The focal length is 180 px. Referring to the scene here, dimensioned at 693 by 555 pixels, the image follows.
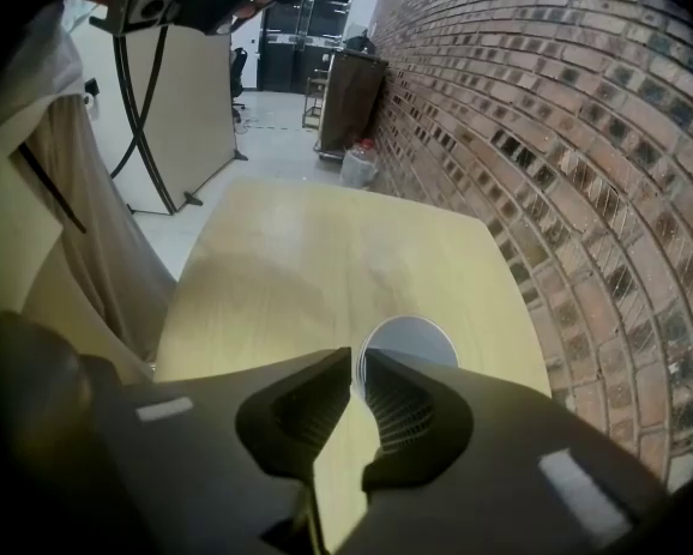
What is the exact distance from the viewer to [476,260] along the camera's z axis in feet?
1.051

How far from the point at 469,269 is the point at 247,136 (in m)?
2.595

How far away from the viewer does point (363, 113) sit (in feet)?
3.774

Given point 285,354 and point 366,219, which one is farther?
point 366,219

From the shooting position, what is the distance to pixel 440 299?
25.6 cm

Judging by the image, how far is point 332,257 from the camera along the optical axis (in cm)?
25.3

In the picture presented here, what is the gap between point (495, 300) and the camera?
280mm

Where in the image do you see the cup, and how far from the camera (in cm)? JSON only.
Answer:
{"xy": [410, 339], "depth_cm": 13.6}

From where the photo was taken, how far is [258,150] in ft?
5.066

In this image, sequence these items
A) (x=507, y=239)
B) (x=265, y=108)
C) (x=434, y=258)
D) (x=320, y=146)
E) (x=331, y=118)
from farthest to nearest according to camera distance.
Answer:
(x=265, y=108)
(x=320, y=146)
(x=331, y=118)
(x=507, y=239)
(x=434, y=258)

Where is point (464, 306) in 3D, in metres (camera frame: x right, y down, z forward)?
(0.191, 0.050, 0.259)

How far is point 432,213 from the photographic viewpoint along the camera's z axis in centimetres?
36.1

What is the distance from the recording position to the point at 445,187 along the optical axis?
55.3cm

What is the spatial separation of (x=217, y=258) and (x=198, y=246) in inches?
1.62

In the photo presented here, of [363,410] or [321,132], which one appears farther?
[321,132]

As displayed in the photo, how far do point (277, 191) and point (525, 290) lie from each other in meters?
0.556

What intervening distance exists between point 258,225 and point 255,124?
279.9cm

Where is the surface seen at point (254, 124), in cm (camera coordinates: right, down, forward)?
(-131.3, -206.6, 185.2)
